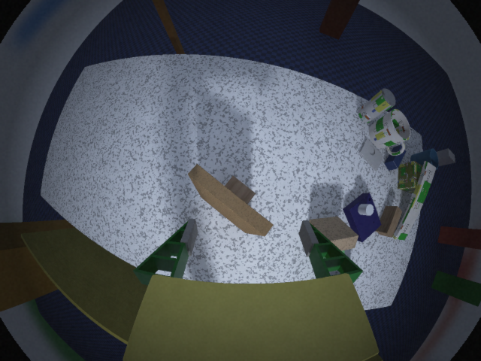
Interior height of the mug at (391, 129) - 10.9 cm
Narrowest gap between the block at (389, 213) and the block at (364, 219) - 1.7 cm
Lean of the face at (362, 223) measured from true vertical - 90°
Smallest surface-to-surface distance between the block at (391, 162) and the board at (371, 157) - 1.8 cm
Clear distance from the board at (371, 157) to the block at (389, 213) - 11.3 cm
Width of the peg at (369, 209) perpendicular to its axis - 2.7 cm
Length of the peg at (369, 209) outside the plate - 3.4 cm
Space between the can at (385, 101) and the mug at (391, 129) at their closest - 0.7 cm
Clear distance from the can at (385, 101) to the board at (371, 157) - 5.5 cm
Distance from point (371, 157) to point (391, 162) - 7.2 cm
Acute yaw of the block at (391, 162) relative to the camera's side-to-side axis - 42°
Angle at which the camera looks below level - 84°
